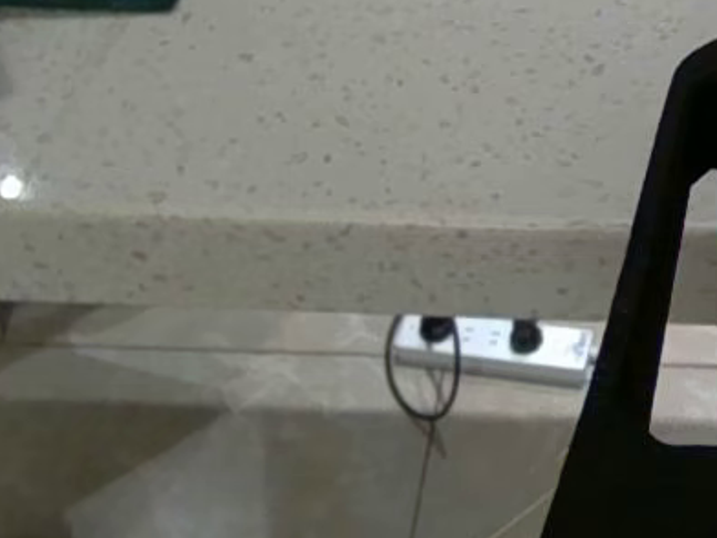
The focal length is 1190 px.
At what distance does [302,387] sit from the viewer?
1.457 metres

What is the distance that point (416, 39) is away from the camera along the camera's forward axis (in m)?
0.374

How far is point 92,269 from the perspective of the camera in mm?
358

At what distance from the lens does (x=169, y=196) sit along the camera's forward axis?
0.338 m

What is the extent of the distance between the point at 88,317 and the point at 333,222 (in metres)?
1.302

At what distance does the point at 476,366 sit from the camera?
142.1cm

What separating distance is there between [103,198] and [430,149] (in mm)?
87

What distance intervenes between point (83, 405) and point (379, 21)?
46.87 inches

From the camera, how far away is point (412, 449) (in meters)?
1.375

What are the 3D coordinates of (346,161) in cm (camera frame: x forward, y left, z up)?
(33.7, 0.2, 3.0)

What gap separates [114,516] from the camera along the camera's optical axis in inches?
55.65

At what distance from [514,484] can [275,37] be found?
100.5 centimetres

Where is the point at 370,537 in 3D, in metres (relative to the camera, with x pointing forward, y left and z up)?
(1.327, -0.020, -0.282)

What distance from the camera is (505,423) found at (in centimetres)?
136.8

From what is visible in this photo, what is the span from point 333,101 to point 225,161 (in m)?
0.037

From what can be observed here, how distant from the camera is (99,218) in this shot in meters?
0.341

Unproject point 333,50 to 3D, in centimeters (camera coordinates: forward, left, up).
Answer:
(37.4, 0.7, 6.8)

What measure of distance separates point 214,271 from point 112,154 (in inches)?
1.72
